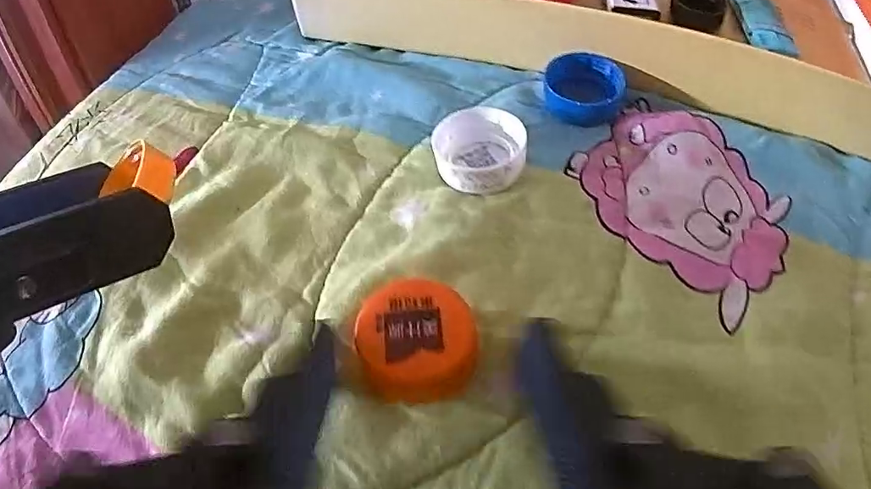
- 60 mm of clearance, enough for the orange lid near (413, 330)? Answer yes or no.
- Yes.
